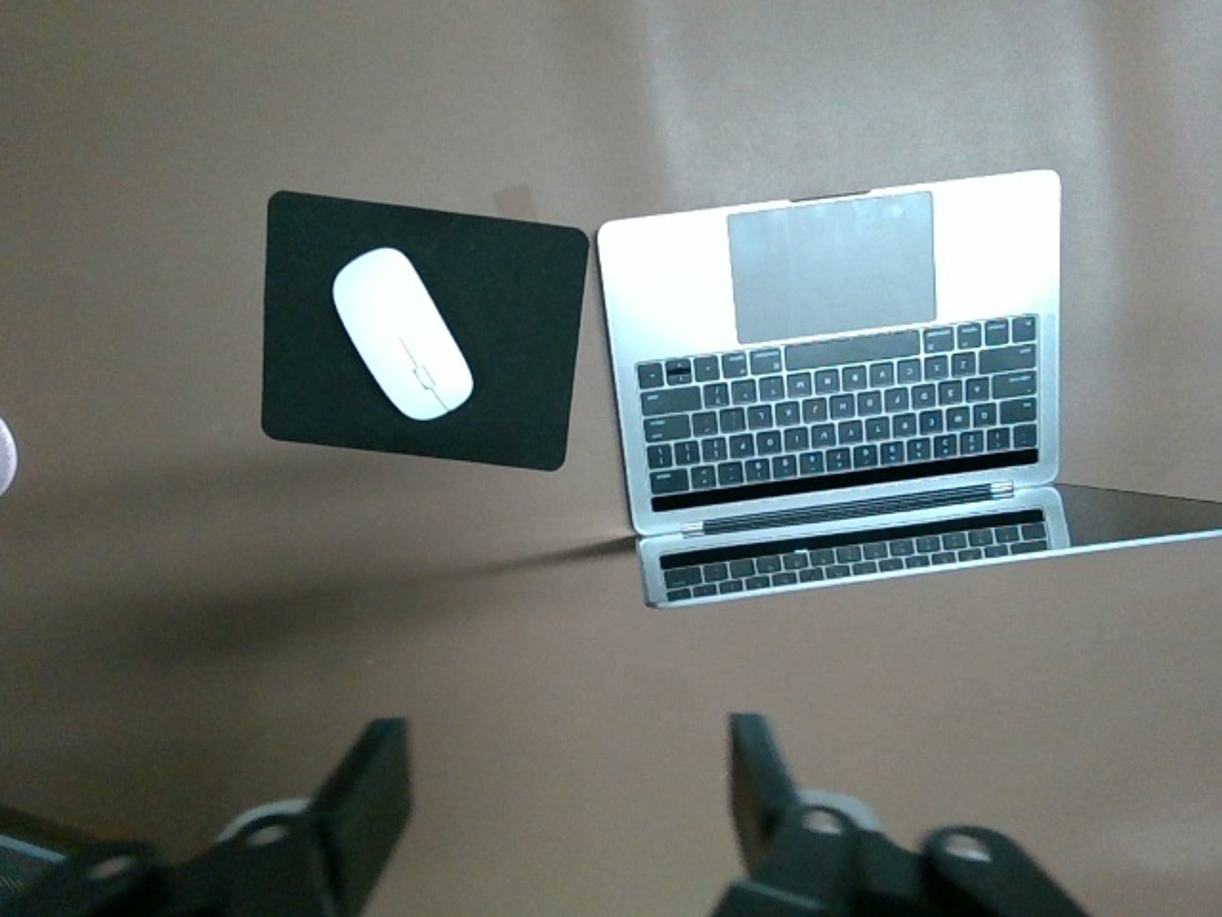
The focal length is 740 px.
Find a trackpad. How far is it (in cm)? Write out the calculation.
Pixel: (842, 266)
Opposite edges: (733, 278), (932, 256)
Size in pixels = √((932 - 733)² + (278 - 256)²) = 200 px
Real size ≈ 13.3 cm
Depth = focal length × real size / size in pixels = 740 × 13.3 / 200 = 49.2 cm
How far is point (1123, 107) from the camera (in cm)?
47.2
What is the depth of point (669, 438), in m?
0.504
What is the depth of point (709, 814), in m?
0.572
